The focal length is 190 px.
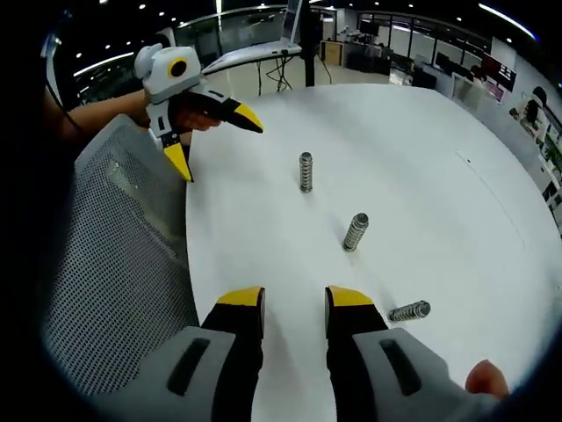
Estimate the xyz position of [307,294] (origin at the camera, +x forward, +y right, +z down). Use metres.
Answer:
(0.171, 0.019, 0.086)

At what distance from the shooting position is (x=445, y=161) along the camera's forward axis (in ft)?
0.927

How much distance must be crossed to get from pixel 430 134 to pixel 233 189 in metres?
0.481

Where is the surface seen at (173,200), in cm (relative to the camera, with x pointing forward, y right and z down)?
(27.5, -19.8, -1.3)

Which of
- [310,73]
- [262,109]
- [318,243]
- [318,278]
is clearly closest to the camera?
[318,278]

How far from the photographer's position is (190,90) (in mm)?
196

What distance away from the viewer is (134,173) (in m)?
0.213

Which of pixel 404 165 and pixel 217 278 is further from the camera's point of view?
pixel 404 165

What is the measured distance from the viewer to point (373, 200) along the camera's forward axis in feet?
0.773

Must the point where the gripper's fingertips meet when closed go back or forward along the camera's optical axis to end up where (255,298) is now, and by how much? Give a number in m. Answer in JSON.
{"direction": "back", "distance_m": 0.033}

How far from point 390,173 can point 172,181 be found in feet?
1.217

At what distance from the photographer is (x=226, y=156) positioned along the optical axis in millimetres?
321

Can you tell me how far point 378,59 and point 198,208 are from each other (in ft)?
17.300

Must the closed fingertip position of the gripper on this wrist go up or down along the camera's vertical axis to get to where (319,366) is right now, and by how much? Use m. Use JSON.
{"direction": "down", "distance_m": 0.085}

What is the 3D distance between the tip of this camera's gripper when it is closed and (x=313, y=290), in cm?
5.6

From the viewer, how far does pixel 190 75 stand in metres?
0.172

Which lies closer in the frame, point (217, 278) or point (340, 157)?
point (217, 278)

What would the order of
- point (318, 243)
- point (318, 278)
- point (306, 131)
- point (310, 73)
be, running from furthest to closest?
point (310, 73) → point (306, 131) → point (318, 243) → point (318, 278)

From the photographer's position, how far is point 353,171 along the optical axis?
0.270 m

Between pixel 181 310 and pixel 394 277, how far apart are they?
0.259m

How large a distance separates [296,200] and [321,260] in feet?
0.292

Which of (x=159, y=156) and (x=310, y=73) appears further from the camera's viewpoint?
(x=310, y=73)

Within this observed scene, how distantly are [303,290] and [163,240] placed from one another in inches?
8.09

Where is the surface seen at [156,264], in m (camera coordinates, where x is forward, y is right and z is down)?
(0.190, -0.172, 0.074)

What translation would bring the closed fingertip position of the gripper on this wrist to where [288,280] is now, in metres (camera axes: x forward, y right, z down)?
(0.057, -0.005, 0.013)

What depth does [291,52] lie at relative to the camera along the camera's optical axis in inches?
13.96

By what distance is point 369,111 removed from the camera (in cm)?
40.8
